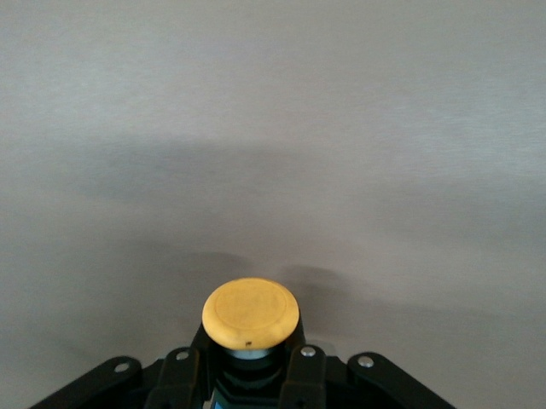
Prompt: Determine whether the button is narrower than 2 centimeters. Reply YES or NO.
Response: NO

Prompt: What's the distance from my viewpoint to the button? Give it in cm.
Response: 12.7

